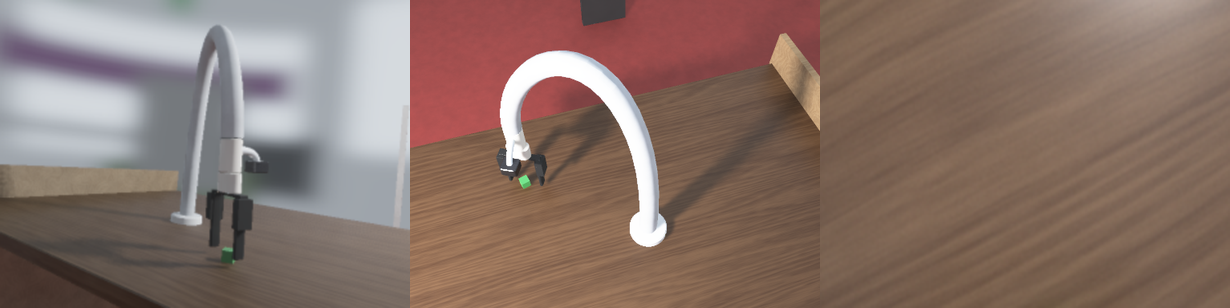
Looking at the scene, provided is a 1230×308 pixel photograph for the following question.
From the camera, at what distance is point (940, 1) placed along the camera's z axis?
0.564ft

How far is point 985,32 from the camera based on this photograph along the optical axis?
0.561ft

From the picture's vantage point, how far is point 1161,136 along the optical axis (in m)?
0.17

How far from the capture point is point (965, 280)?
0.16m

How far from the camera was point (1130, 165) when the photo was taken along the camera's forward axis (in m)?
0.17

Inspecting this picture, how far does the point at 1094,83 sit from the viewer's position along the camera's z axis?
0.17m

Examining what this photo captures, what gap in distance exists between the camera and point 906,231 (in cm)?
15.9

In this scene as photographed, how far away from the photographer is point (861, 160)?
0.532 feet
